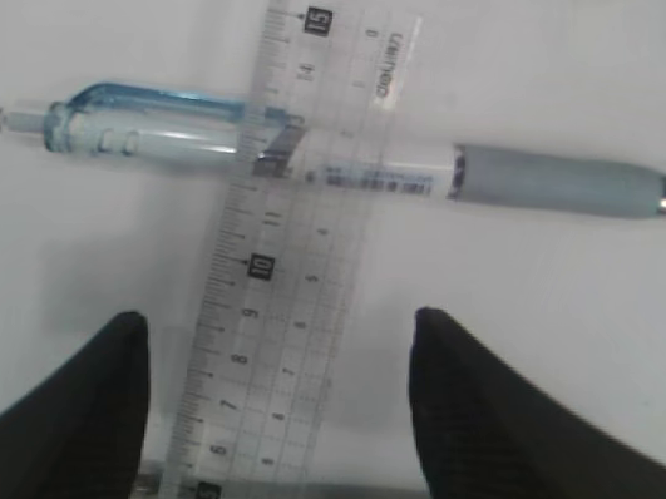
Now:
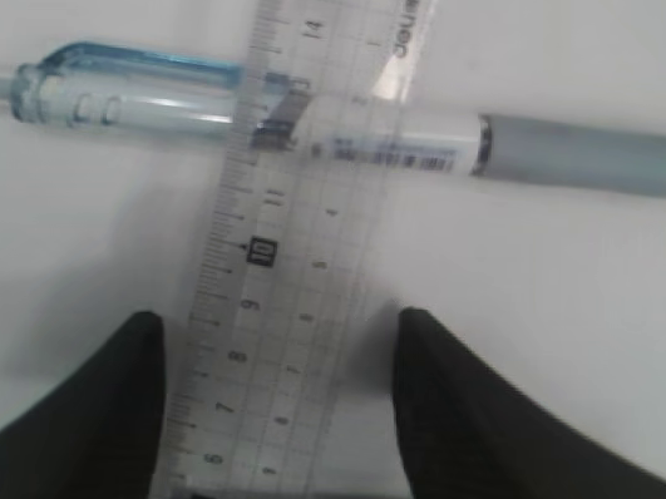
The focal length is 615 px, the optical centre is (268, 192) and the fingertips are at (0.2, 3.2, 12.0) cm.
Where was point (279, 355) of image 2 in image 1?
[276, 358]
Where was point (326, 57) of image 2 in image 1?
[318, 96]
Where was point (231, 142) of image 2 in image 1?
[234, 170]
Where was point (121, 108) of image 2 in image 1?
[139, 141]
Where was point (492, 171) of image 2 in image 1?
[466, 194]
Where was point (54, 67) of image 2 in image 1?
[81, 105]
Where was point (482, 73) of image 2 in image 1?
[457, 108]
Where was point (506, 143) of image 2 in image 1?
[478, 171]
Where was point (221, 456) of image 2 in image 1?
[225, 448]
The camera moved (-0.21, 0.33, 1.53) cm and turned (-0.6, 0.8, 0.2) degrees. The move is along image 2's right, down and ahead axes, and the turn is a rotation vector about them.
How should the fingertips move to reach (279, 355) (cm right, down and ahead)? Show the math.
Match in image 1: (276, 358)
Lens distortion: small, but the shift is too small to rely on once the turn is undone
Depth by eye ~ 11.8 cm
Right of the camera = (x - centre x) * depth / focal length = (279 - 268) * 11.8 / 615 = 0.2 cm
Down from the camera = (y - centre y) * depth / focal length = (355 - 192) * 11.8 / 615 = 3.1 cm
From the fingertips = (right, down, depth) - fingertips = (0.2, 3.1, 11.8) - (0.2, 3.2, 12.0) = (0.0, -0.1, -0.2) cm
Between the fingers? yes
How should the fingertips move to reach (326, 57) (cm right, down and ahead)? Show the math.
Match in image 1: (318, 96)
Lens distortion: small
With the camera's turn undone = (318, 96) rotated by (0.6, -0.8, -0.2) degrees = (309, 89)
Parallax in y = 89 - 57 = 32 px
Pixels from centre = 89 - 192 = -103 px
Depth = (focal length * move down - pixels from centre * move ahead) / parallax = (615 * 0.33 - (-103) * 1.53) / 32 = (202.95 - (-157.59)) / 32 = 360.54 / 32 = 11.3 cm
Right of the camera = (x - centre x) * depth / focal length = (326 - 268) * 11.3 / 615 = 1.1 cm
Down from the camera = (y - centre y) * depth / focal length = (57 - 192) * 11.3 / 615 = -2.5 cm
From the fingertips = (right, down, depth) - fingertips = (1.1, -2.5, 11.3) - (0.2, 3.2, 12.0) = (0.9, -5.7, -0.7) cm
Between the fingers? no
